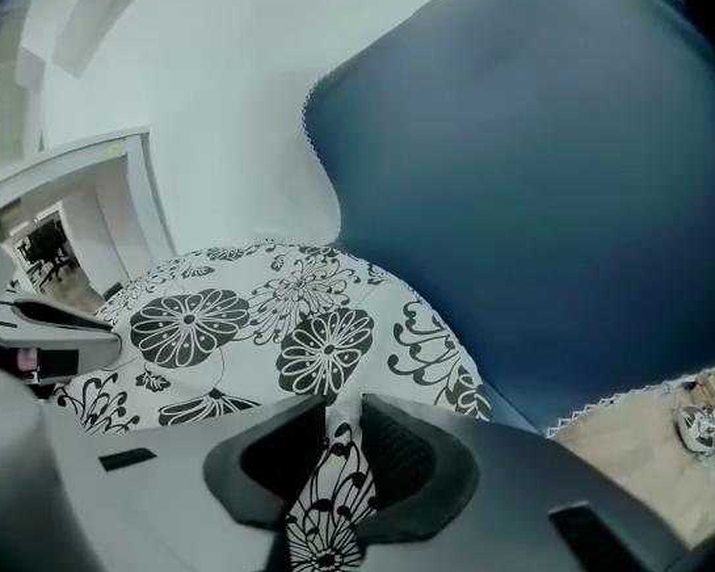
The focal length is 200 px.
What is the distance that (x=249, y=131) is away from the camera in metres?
0.335

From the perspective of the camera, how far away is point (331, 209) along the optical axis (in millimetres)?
396

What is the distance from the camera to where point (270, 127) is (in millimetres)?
325

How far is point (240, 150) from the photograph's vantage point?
0.361 metres

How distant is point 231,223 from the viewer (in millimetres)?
476

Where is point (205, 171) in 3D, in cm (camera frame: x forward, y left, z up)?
(40.5, 39.6, 31.1)

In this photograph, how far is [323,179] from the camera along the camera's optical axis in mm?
367

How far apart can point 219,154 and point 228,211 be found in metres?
0.150

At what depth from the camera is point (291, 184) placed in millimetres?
385

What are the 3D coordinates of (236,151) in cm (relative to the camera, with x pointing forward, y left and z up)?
(36.4, 27.1, 31.3)

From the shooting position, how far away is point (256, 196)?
0.417m
